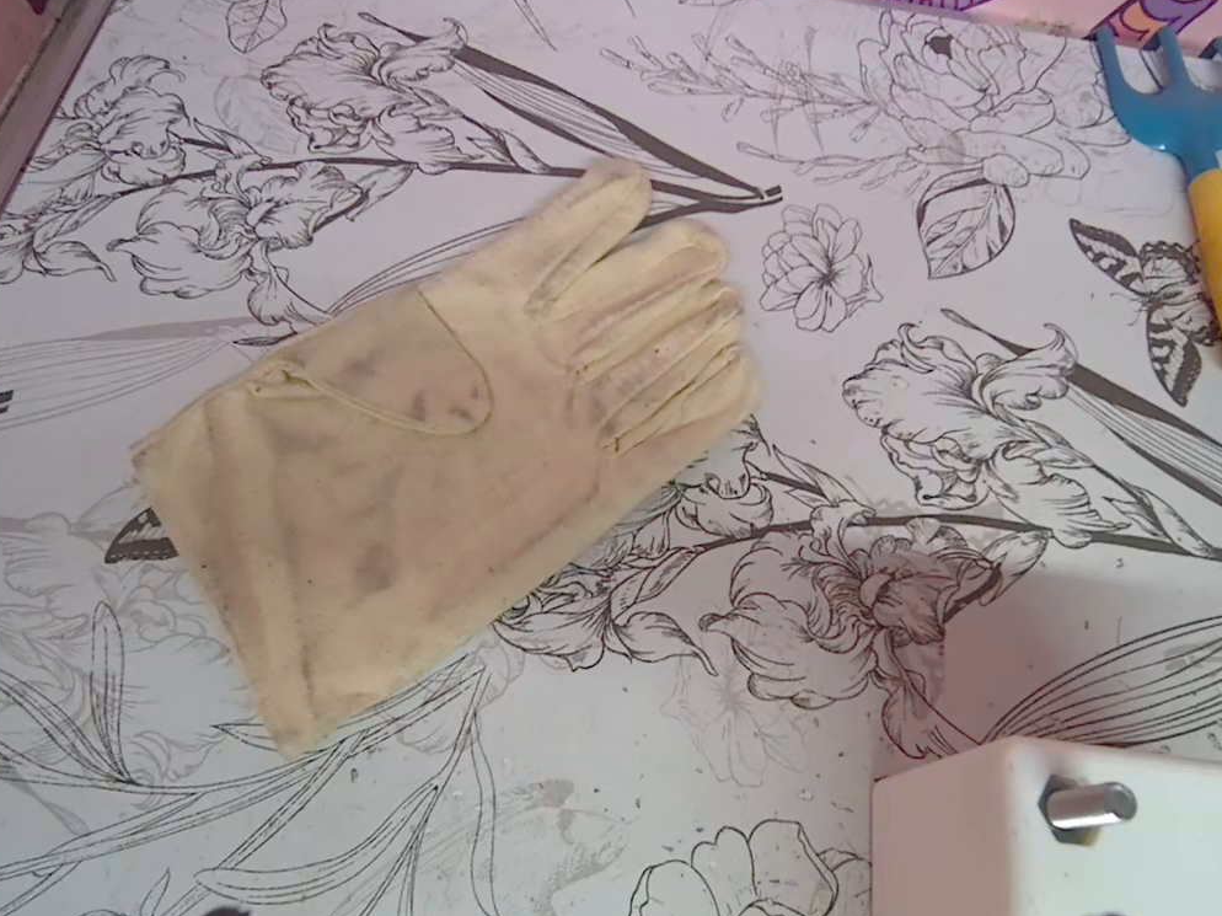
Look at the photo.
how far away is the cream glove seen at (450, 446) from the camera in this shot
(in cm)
32.3cm
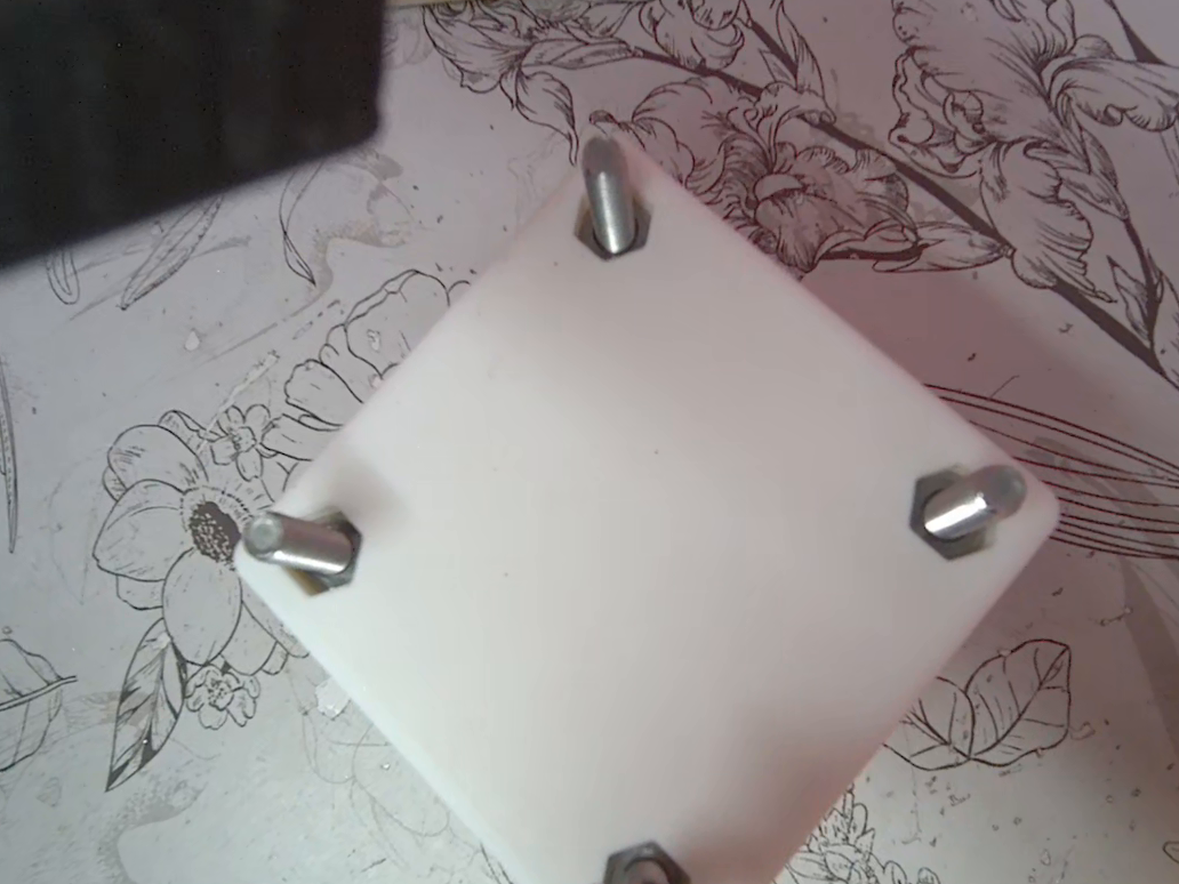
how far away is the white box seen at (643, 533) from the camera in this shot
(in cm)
13.6cm
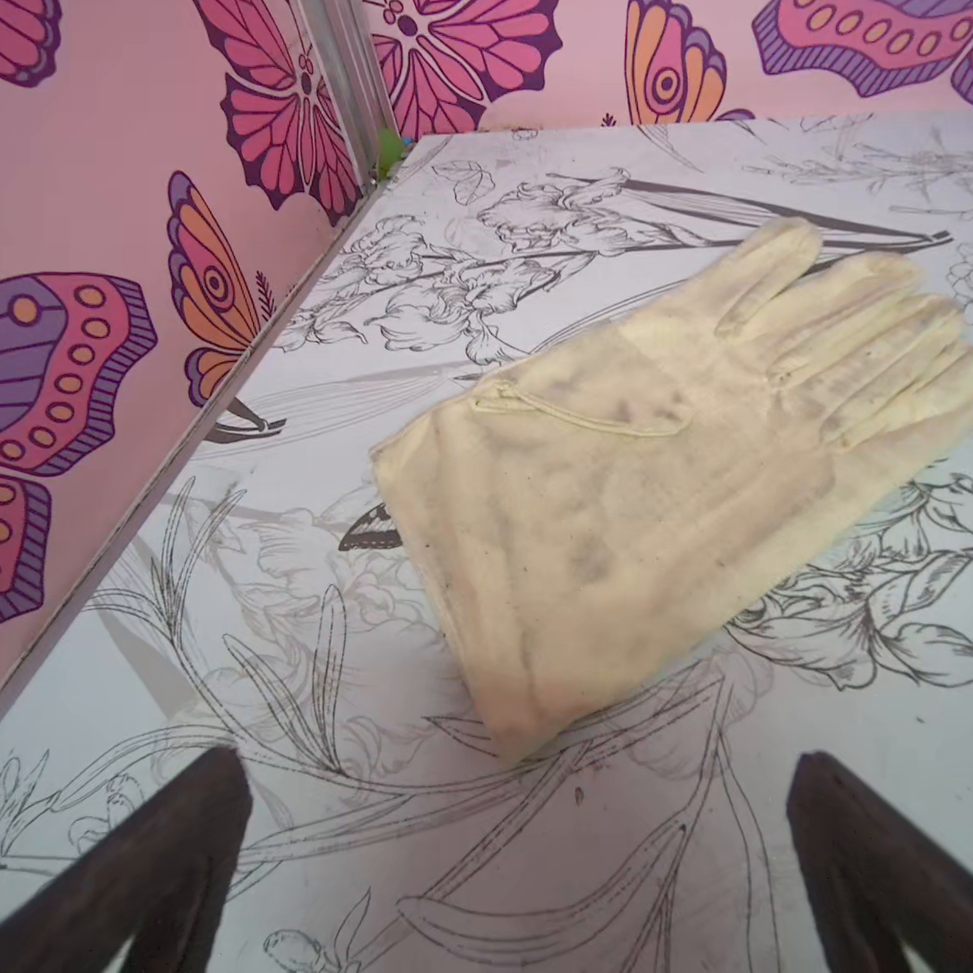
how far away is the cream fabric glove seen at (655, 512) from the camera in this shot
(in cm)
20.0cm
